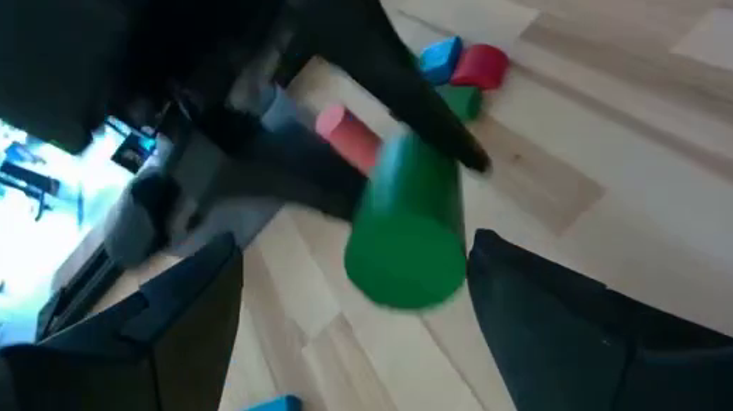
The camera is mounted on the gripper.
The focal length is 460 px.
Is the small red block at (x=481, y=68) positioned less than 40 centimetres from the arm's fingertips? Yes
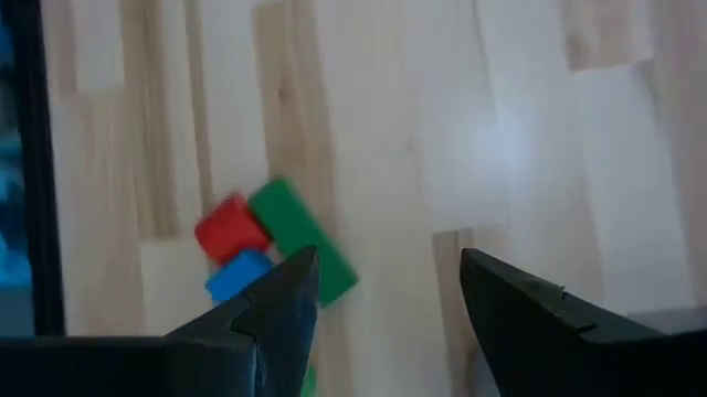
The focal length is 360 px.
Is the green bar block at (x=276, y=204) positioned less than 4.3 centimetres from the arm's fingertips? No
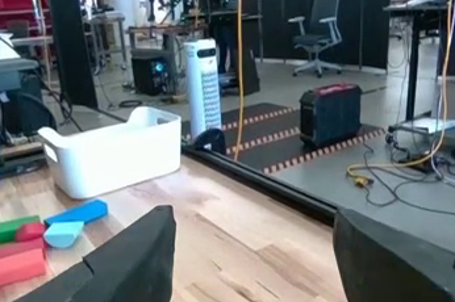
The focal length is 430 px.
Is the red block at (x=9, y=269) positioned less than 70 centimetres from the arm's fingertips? Yes
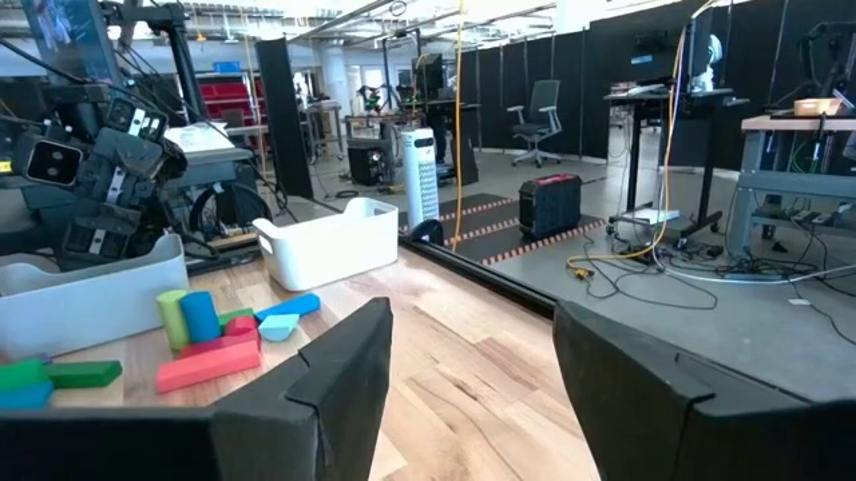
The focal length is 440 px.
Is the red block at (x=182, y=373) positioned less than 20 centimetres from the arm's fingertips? No
